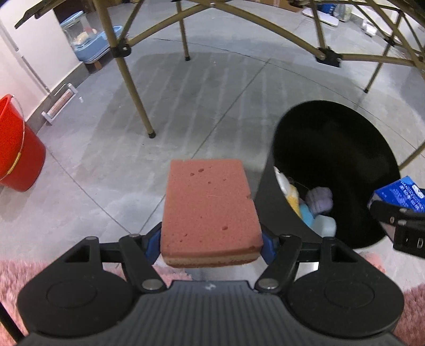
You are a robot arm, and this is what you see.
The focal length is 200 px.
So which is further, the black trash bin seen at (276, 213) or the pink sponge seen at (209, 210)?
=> the black trash bin
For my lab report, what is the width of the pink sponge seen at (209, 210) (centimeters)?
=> 6.5 centimeters
